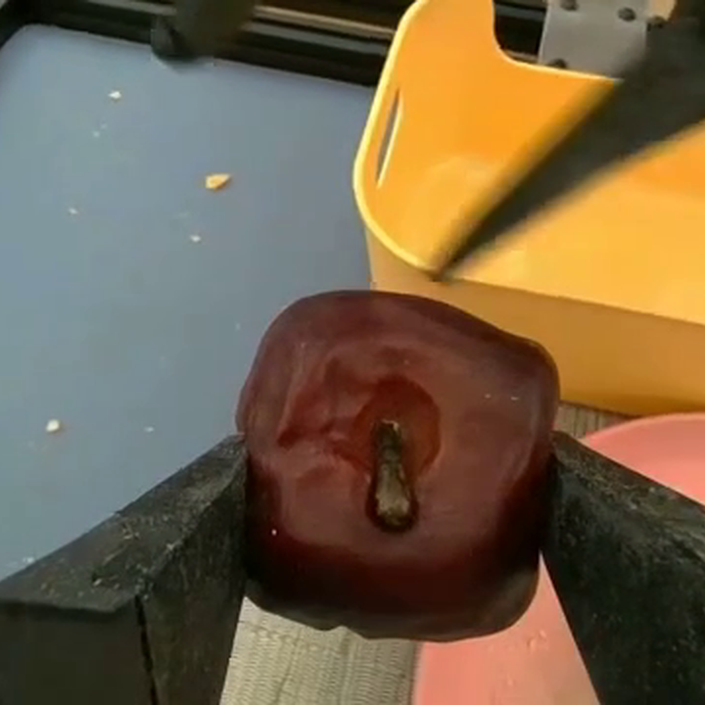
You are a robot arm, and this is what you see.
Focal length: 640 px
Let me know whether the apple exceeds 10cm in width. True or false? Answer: False.
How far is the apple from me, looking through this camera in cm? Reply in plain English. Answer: 9.6cm from the camera.
